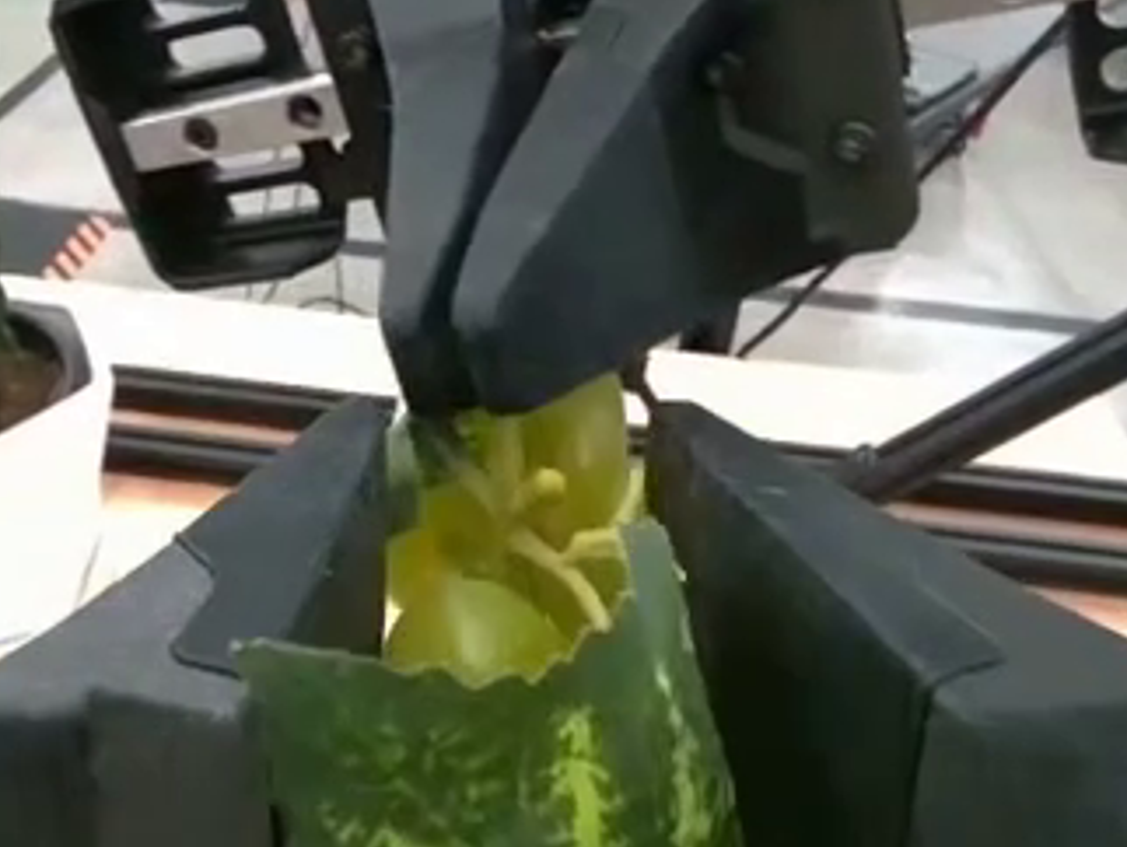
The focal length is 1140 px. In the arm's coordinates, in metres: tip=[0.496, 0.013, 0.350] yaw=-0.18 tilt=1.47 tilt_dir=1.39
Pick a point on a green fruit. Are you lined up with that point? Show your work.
Green fruit: pixel (470, 631)
Going straight down, the gripper lands at: (519, 466)
Offset right in the image ≈ -0.005 m
Offset up in the image ≈ -0.013 m
Image right, in the arm's axes = (cos(yaw), sin(yaw)) = (cos(-0.18), sin(-0.18)) = (0.984, -0.179)
Image up, in the arm's axes = (-sin(yaw), cos(yaw)) = (0.179, 0.984)
Move = offset right * image right + offset up * image up = -0.005 * (0.984, -0.179) + (-0.013) * (0.179, 0.984) = (-0.007, -0.012) m
Target = tip + move = (0.496, 0.013) + (-0.007, -0.012) = (0.489, 0.001) m
Distance to move = sqrt((-0.007)^2 + (-0.012)^2) = 0.014 m
Lined up (within 0.02 m)? 0.014 < 0.02, so yes
